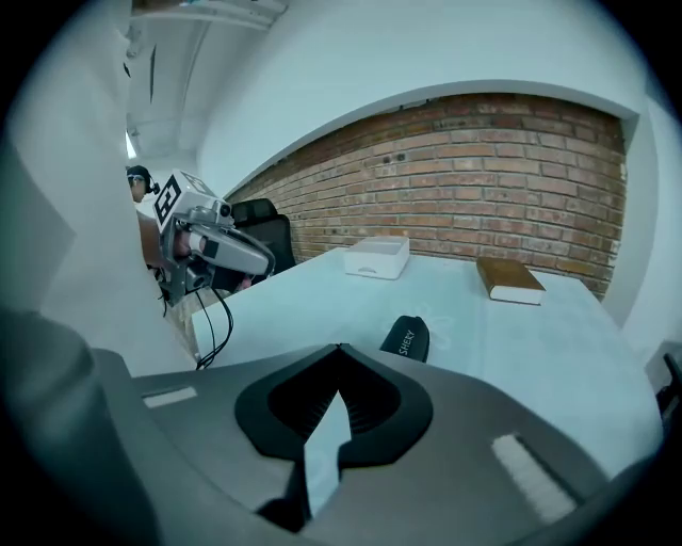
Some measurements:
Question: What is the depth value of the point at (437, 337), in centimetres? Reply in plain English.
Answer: From where the picture was taken, the point at (437, 337) is about 27.1cm away.

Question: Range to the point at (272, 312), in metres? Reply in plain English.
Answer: Measured from the camera, the point at (272, 312) is 0.416m away.

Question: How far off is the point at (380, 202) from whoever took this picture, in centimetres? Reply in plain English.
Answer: The range from the camera to the point at (380, 202) is 77.0cm.

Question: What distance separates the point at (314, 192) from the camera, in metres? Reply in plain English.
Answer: The camera sees the point at (314, 192) at a depth of 1.016m.

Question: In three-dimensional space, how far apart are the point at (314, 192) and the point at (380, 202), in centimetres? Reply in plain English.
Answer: The point at (380, 202) lies at a distance from the point at (314, 192) of about 48.1cm.

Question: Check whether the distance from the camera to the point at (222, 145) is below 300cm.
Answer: yep

